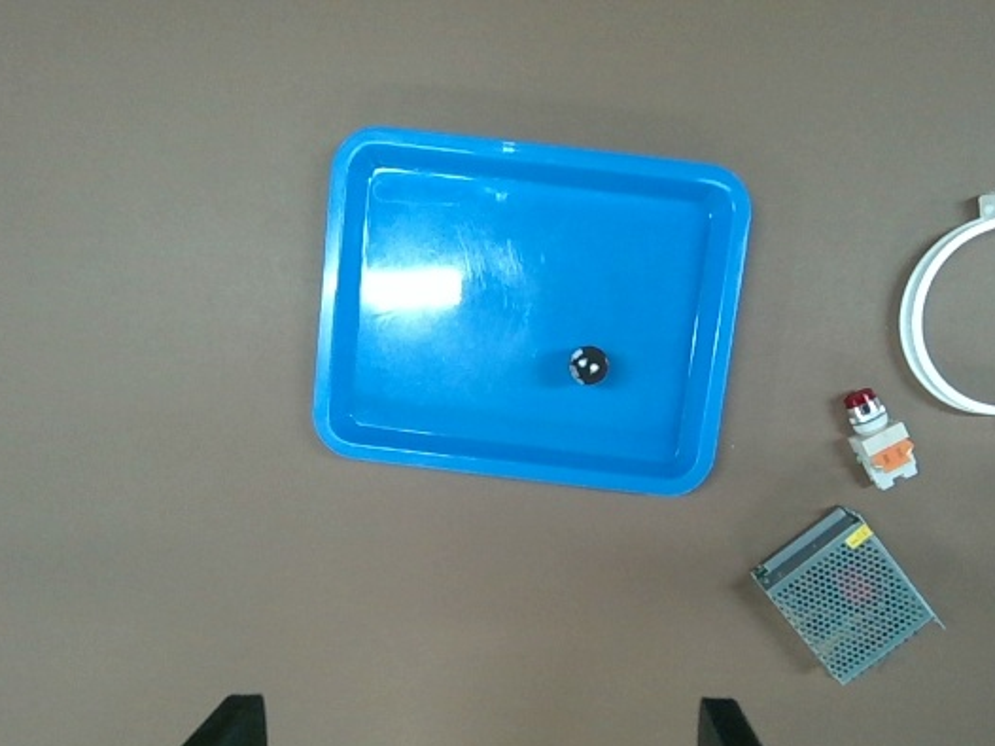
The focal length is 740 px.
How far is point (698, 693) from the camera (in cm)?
66.4
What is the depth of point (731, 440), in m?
0.629
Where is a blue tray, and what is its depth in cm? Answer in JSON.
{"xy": [388, 428], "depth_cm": 63.0}
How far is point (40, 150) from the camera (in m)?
0.602
